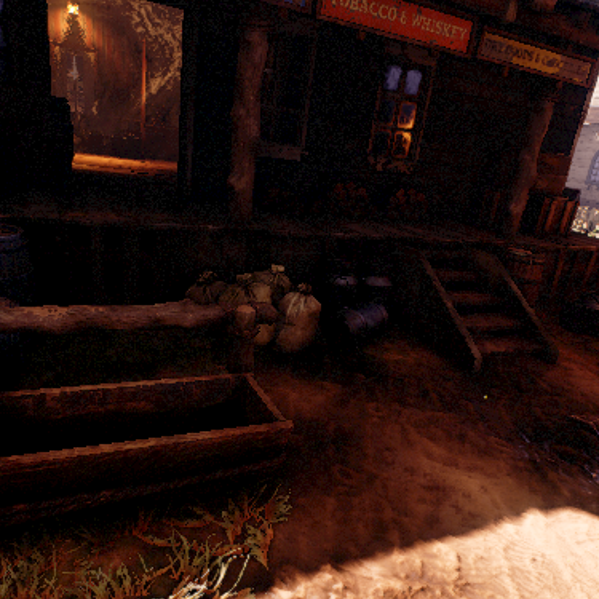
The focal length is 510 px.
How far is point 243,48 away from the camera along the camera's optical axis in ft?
16.8

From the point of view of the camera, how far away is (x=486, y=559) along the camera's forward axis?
2.62m

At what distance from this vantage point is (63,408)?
2.79m

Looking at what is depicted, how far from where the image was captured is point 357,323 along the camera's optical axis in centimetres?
520

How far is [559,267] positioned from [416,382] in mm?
4392

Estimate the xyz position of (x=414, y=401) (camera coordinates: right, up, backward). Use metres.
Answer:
(1.00, -0.91, -4.36)

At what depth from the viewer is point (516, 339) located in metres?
5.77

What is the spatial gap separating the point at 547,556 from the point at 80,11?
1438 centimetres

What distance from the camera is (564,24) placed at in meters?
6.25

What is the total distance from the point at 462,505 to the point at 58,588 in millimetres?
2260

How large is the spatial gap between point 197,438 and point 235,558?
626mm

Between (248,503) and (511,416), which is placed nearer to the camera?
(248,503)

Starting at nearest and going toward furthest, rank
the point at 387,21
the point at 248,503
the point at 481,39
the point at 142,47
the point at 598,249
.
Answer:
the point at 248,503
the point at 387,21
the point at 481,39
the point at 598,249
the point at 142,47

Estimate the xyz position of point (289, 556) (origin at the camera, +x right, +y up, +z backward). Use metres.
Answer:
(-0.05, -1.32, -2.48)

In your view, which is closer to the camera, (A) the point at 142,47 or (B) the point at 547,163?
(B) the point at 547,163

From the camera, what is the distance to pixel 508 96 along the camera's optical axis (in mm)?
8803

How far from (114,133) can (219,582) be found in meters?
13.5

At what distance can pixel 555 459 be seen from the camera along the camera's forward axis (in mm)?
3710

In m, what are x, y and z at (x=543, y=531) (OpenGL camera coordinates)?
(1.45, -1.39, -2.88)

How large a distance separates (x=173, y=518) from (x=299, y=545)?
2.18 ft

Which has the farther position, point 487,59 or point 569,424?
point 487,59

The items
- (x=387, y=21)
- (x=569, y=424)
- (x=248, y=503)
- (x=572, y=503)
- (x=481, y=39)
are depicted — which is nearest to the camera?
(x=248, y=503)

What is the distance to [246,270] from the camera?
568cm
